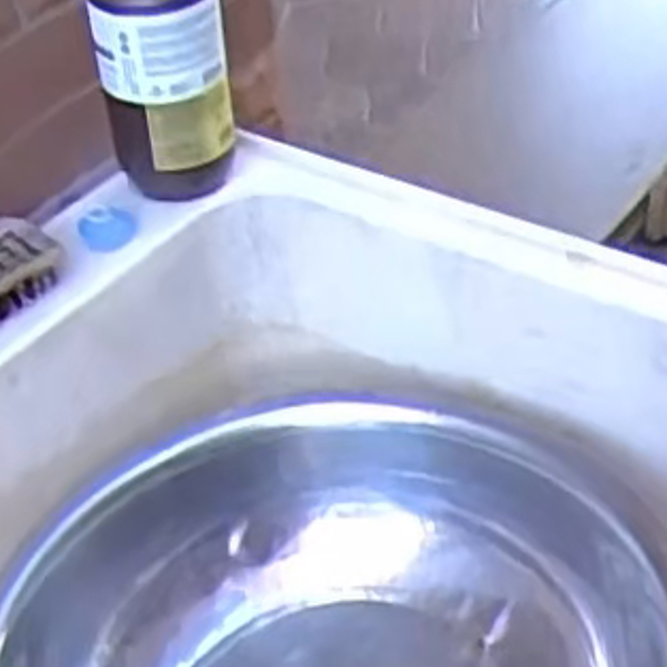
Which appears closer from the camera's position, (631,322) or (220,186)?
(631,322)

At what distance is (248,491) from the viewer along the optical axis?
0.865 metres

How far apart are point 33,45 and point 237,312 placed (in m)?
0.237

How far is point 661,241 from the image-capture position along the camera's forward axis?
1.923 metres

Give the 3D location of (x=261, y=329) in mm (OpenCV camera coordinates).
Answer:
(-53, -3, 951)

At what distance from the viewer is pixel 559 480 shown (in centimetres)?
82.3

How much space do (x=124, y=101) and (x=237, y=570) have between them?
0.316 m

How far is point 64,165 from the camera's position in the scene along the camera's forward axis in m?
0.891

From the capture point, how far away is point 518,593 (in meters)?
0.817

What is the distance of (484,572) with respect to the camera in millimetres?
825

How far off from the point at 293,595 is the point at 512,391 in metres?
0.203

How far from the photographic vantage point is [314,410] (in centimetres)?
86.3

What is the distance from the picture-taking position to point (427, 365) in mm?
902

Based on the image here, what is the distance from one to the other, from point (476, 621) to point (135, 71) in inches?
16.31

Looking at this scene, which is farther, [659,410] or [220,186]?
[220,186]

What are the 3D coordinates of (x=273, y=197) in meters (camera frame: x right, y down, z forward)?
(-0.040, -0.092, 0.879)

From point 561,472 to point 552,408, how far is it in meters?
0.041

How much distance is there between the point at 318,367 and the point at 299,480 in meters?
0.117

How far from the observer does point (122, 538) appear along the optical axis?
83.1 centimetres

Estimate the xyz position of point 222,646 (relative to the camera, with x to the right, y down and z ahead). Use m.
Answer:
(-0.073, 0.207, 0.844)

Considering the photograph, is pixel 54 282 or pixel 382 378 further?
pixel 382 378
